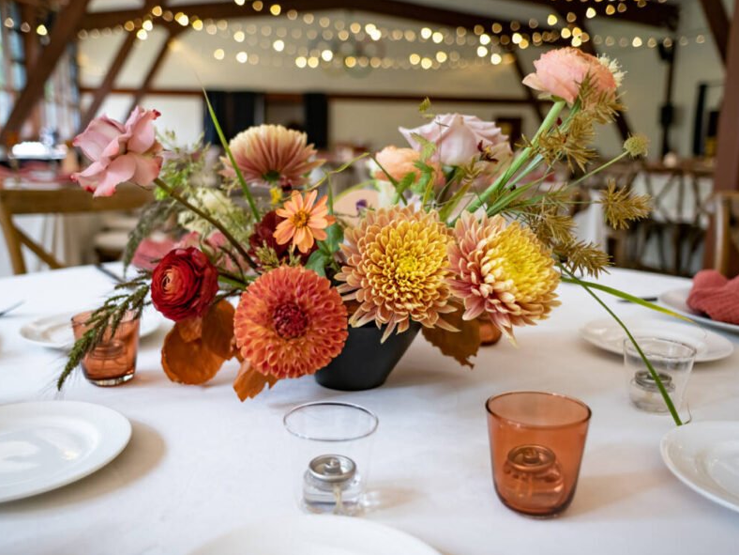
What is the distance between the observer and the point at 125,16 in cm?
949

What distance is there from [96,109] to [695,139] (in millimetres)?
9818

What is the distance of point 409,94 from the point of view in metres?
13.4

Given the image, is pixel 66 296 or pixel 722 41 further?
pixel 722 41

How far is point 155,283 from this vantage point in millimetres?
633

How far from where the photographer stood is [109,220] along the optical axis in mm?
3994

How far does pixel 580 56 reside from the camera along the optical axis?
649 millimetres

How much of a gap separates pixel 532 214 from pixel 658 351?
255 millimetres

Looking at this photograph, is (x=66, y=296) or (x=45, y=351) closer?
(x=45, y=351)

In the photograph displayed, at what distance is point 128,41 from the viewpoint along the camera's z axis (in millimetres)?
9562

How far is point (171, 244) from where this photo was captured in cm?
90

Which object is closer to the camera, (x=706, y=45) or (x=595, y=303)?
(x=595, y=303)

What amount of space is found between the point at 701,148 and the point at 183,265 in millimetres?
10931

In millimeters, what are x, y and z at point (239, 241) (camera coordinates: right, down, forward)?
(-168, -46, 777)

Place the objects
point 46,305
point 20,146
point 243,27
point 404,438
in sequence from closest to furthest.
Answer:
point 404,438
point 46,305
point 20,146
point 243,27

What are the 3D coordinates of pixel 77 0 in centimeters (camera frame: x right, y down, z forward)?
(-314, -297, 638)

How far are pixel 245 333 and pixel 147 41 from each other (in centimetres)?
1333

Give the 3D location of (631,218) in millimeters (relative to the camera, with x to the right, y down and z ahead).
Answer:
(282, -64, 660)

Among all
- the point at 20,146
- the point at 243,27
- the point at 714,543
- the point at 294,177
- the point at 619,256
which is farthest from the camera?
the point at 243,27

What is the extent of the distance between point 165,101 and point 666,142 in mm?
9702

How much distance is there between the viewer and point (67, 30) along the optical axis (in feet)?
21.9

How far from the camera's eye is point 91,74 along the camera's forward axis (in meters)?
11.8

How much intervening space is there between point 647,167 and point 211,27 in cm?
993
